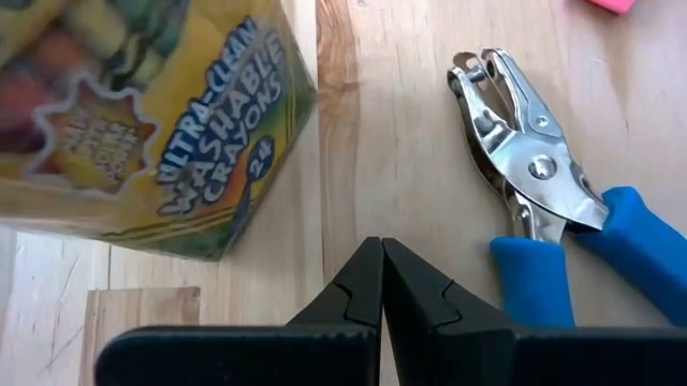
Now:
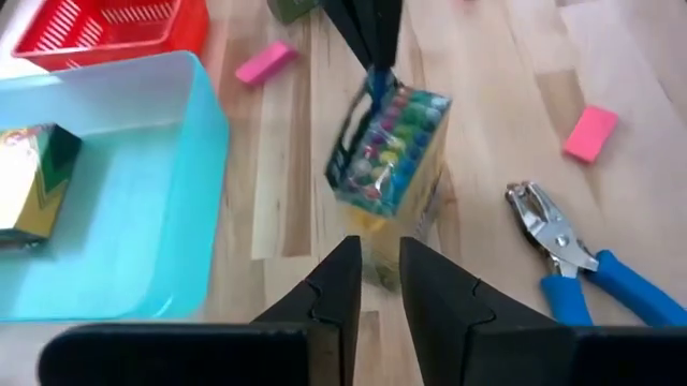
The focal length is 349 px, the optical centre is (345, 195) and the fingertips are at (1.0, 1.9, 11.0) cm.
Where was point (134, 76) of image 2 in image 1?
out of view
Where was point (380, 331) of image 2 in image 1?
[200, 312]
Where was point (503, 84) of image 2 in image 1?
out of view
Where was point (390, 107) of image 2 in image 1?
out of view
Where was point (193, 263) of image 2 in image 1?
out of view
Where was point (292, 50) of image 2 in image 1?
out of view
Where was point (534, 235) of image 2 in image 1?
[489, 155]
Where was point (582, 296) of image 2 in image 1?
[564, 274]
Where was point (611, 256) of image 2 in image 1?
[634, 200]
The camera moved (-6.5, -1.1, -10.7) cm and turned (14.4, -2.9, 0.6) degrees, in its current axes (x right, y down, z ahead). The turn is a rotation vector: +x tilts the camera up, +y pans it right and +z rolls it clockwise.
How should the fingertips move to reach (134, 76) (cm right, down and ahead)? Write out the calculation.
In image 1: out of view, so can't triangulate
Estimated depth ≈ 27.2 cm
Right of the camera ≈ -16.7 cm
Down from the camera ≈ -9.4 cm
Offset = (right, down, depth) - fingertips = (-16.7, -9.4, 27.2) - (1.0, 1.9, 11.0) = (-17.7, -11.3, 16.2) cm
Would the fingertips close on that exact spot? no
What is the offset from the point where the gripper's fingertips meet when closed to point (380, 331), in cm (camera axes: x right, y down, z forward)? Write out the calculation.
In image 1: (200, 312)
Lens distortion: small
Without the rotation = (200, 312) rotated by (-14.4, 2.9, -0.6) degrees = (205, 419)
Disparity in x = 205 - 380 = -175 px
Pixels from centre = 205 - 345 = -140 px
Depth = (focal length × move right - pixels from centre × move ahead) / disparity = (349 × (-6.5) - (-140) × (-10.7)) / (-175) = (-2268.5 - 1498) / (-175) = -3766.5 / (-175) = 21.5 cm
Right of the camera = (x - centre x) × depth / focal length = (380 - 345) × 21.5 / 349 = 2.2 cm
Down from the camera = (y - centre y) × depth / focal length = (331 - 195) × 21.5 / 349 = 8.4 cm
Offset = (right, down, depth) - fingertips = (2.2, 8.4, 21.5) - (1.0, 1.9, 11.0) = (1.2, 6.5, 10.5) cm
Would the fingertips close on that exact spot? no
